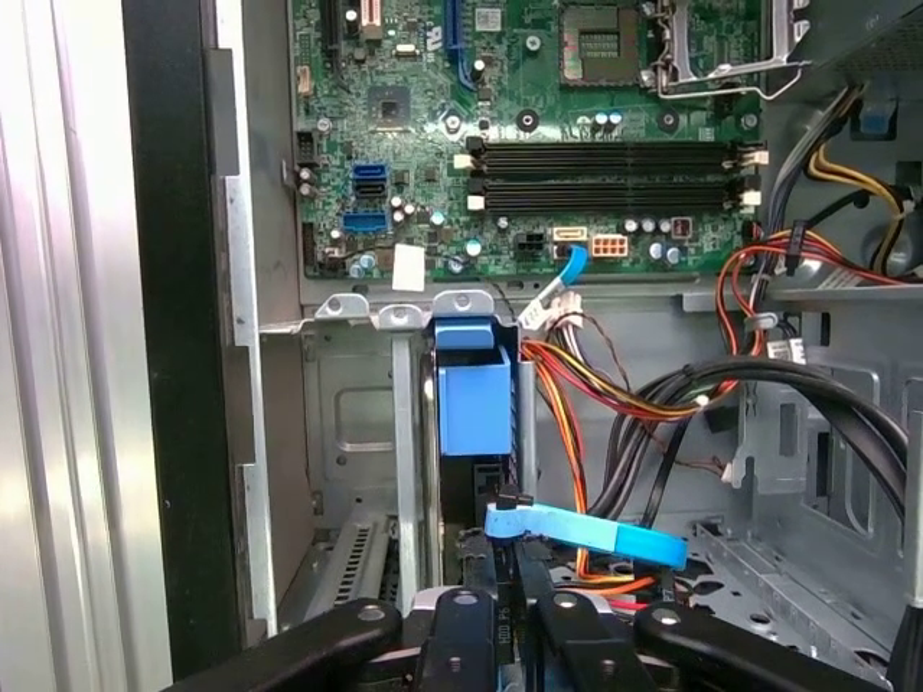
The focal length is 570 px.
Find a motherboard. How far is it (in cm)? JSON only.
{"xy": [492, 136], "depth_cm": 30.8}
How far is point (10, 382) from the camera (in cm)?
32.1
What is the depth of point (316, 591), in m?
0.246
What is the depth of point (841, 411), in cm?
23.1
